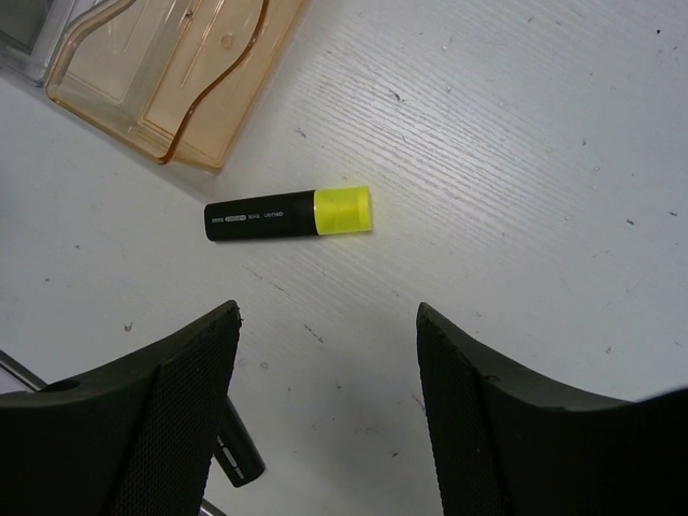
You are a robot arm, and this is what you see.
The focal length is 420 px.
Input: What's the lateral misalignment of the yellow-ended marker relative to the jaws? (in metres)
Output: left: 0.011
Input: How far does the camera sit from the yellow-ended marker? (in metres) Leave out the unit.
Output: 0.247
